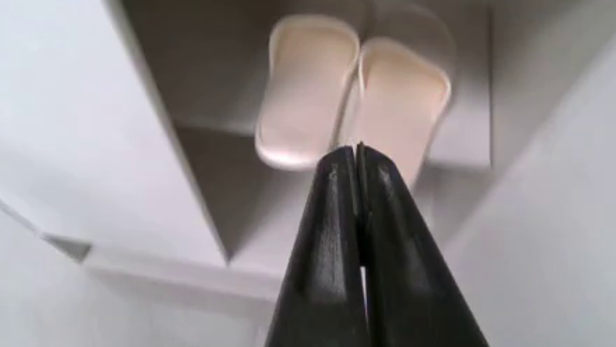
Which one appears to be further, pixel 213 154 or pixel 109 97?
pixel 213 154

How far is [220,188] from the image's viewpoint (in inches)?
26.05

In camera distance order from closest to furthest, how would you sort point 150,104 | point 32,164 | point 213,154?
point 150,104
point 32,164
point 213,154

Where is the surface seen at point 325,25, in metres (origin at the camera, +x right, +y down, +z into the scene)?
(0.017, -0.143, 0.447)

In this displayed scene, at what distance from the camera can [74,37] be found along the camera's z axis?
275mm

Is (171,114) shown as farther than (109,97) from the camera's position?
Yes

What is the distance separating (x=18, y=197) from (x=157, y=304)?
300 millimetres

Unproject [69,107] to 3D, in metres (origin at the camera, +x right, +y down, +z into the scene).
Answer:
(-0.175, -0.049, 0.344)

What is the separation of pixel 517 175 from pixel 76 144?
351 mm

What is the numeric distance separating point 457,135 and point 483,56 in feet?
0.36

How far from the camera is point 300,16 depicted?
1.459ft

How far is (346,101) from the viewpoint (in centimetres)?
44.6

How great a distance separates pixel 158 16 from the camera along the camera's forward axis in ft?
1.65

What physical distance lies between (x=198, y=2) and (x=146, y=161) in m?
0.21

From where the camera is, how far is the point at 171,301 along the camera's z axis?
75.4 centimetres

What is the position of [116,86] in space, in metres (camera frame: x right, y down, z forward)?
(-0.127, -0.058, 0.310)

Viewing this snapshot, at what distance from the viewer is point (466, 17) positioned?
0.52m

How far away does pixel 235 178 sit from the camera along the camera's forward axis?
0.67 metres

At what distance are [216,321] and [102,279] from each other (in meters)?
0.21

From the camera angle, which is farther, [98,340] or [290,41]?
[98,340]

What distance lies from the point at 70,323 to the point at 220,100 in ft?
1.68

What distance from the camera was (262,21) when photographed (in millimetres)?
503

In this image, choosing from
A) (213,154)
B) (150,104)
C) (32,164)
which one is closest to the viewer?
(150,104)
